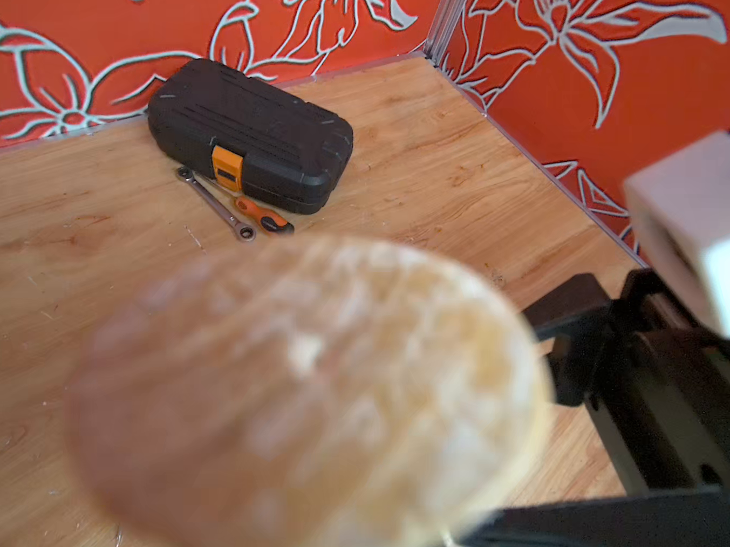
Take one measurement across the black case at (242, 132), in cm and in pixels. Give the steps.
Real size ≈ 24.4 cm
Edge pixels: (155, 93), (340, 176)
Apparent size = sqrt((340 - 155)^2 + (176 - 93)^2) = 203 px
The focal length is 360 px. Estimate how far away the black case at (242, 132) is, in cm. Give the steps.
Distance from the camera = focal length * real size / apparent size = 360 * 24.4 / 203 = 43.3 cm
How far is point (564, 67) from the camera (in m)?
0.62
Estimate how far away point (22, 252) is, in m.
0.39
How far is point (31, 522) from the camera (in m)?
0.28
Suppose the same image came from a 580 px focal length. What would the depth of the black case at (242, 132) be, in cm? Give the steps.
Distance from the camera = focal length * real size / apparent size = 580 * 24.4 / 203 = 69.7 cm
